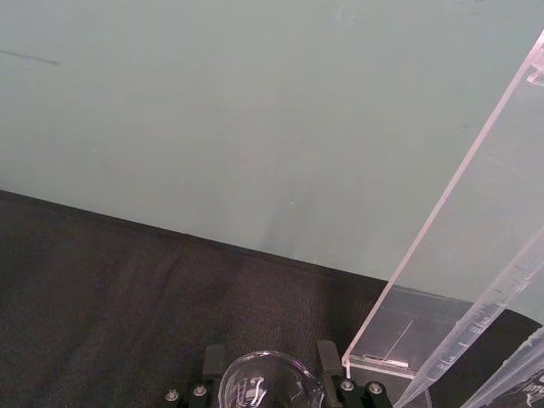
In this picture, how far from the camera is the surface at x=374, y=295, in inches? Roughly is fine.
11in

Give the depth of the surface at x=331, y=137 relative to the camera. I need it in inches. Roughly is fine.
20in

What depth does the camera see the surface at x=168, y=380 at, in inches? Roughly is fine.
8in

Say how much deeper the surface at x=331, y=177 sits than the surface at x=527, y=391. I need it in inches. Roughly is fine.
13in

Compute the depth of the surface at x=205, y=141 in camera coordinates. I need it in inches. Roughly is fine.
22in

